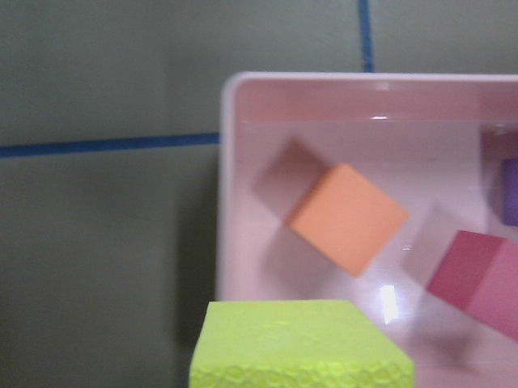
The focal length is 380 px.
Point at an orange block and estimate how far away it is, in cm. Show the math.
Position in the image: (346, 217)
Endpoints: (321, 251), (373, 185)
Size in pixels = sqrt((373 - 321)^2 + (251 - 185)^2) = 84 px
True size ≈ 6.2 cm
Depth = focal length * true size / size in pixels = 380 * 6.2 / 84 = 28.0 cm
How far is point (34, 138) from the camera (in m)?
0.320
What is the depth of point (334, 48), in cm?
33.7
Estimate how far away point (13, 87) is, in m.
0.319
